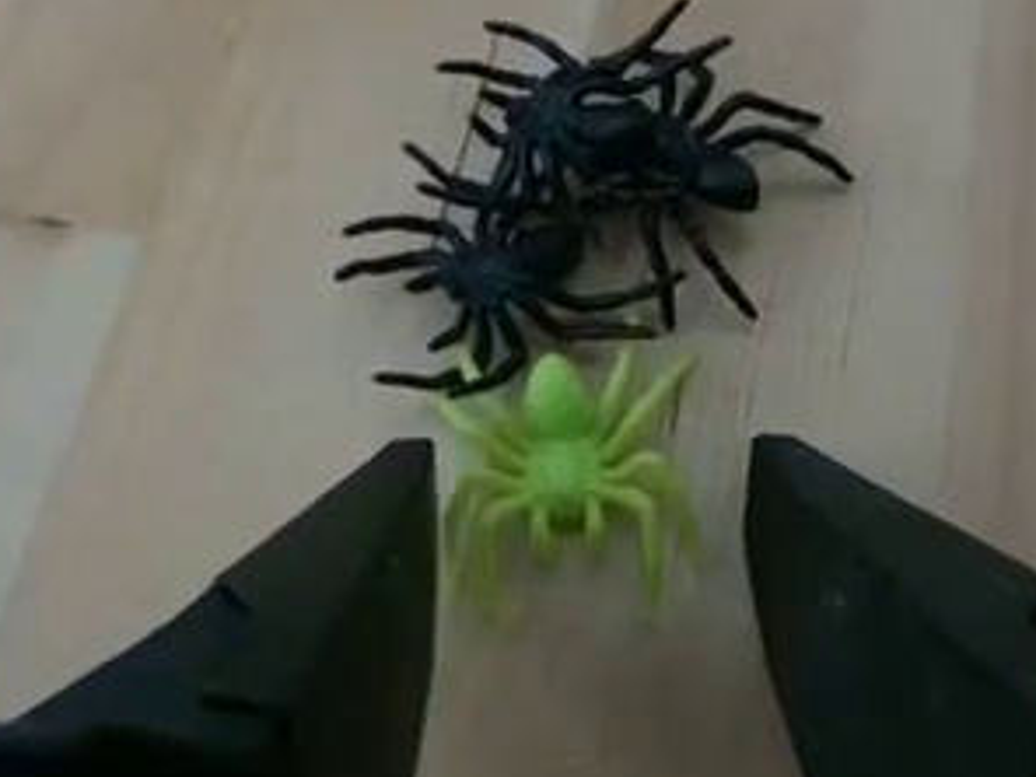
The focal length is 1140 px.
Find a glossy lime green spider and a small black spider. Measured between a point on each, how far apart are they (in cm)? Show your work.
Glossy lime green spider: at (565, 470), depth ~ 11.0 cm
Small black spider: at (502, 267), depth ~ 11.9 cm
Gap in the image plane ~ 2.1 cm
Depth gap = 11.9 - 11.0 = 0.9 cm
Distance = sqrt(gap in the image plane**2 + depth gap**2) = sqrt(2.1**2 + 0.9**2) = 2.3 cm
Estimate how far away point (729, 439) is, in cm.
11.1
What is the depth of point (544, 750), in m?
0.103
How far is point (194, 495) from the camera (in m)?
0.117
